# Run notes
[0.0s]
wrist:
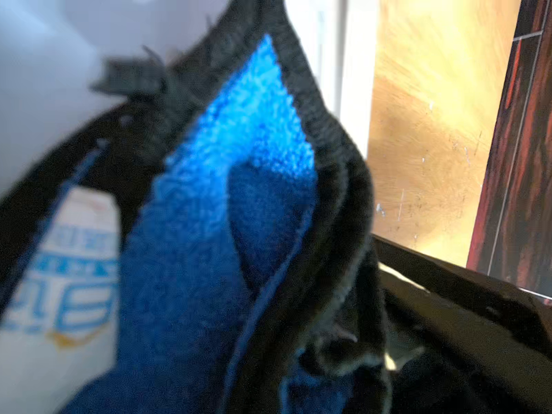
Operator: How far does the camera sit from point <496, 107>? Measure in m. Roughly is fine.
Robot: Approximately 0.42 m.
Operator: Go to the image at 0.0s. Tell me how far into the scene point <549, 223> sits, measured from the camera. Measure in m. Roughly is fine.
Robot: Approximately 0.43 m.
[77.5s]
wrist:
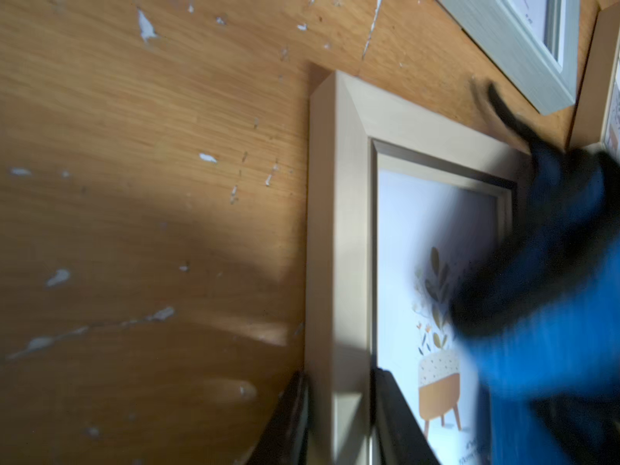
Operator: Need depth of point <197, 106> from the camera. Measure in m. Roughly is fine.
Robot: Approximately 0.09 m.
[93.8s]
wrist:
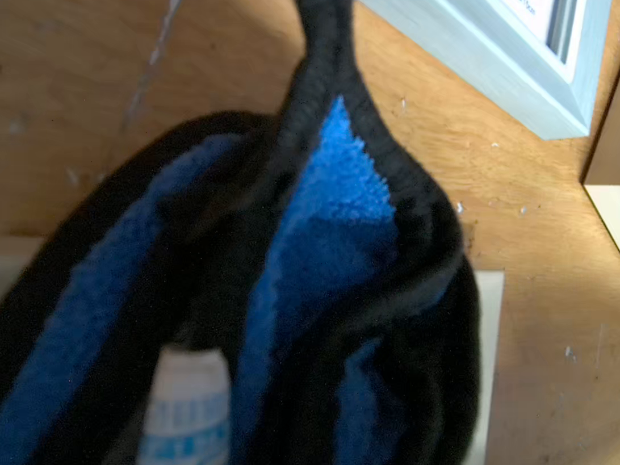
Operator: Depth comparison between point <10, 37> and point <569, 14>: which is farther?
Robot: Point <569, 14>.
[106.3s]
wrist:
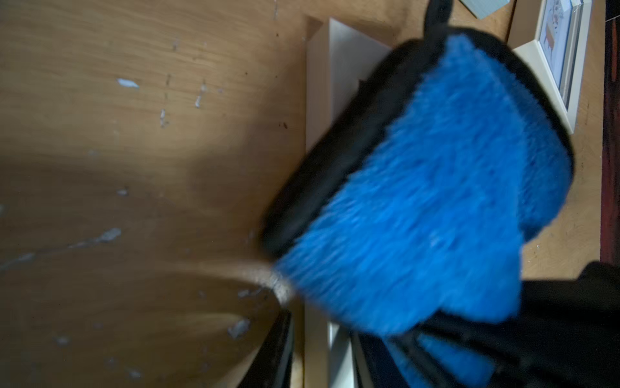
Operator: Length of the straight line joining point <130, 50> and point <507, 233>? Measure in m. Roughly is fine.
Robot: Approximately 0.14 m.
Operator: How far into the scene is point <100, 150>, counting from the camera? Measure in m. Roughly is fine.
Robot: Approximately 0.07 m.
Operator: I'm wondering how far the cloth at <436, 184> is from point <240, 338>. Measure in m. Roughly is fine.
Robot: Approximately 0.09 m.
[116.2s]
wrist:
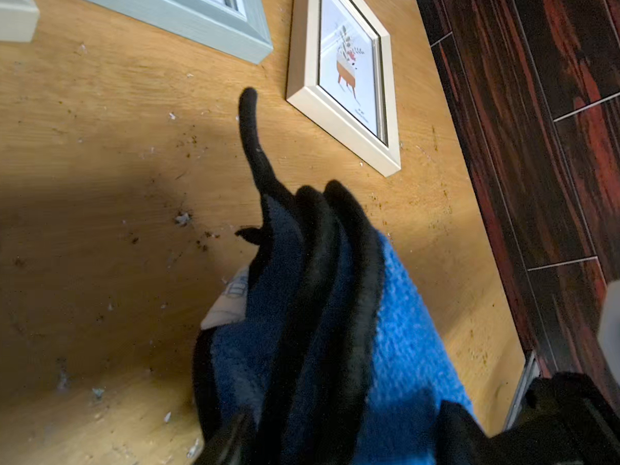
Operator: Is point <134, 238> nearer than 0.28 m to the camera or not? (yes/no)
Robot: Yes.
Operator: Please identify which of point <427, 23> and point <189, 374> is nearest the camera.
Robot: Point <189, 374>.
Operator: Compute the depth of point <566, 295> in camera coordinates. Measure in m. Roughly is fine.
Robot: Approximately 0.57 m.
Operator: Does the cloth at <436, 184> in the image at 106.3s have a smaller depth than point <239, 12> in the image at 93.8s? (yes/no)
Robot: Yes.
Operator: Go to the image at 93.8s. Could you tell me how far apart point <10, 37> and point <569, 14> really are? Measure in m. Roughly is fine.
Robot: Approximately 0.20 m.
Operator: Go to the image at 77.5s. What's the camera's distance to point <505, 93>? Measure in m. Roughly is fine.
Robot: Approximately 0.17 m.
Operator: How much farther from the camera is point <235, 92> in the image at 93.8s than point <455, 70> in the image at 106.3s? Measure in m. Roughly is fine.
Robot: 0.04 m.
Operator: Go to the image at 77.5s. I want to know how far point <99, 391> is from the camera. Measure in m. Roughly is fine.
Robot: Approximately 0.07 m.
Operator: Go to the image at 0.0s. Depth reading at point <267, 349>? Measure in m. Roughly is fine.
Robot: Approximately 0.06 m.
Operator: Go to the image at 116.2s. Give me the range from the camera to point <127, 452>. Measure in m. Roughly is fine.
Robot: Approximately 0.15 m.
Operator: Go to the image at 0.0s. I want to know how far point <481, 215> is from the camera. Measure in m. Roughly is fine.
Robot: Approximately 0.51 m.
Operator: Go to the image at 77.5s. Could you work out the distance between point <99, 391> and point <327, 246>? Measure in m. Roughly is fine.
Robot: Approximately 0.07 m.
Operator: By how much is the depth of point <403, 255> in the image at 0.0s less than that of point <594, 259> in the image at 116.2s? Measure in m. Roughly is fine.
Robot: 0.43 m.
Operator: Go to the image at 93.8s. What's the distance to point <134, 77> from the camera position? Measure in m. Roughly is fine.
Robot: Approximately 0.08 m.
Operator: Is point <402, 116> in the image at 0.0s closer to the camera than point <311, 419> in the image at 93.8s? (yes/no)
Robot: No.
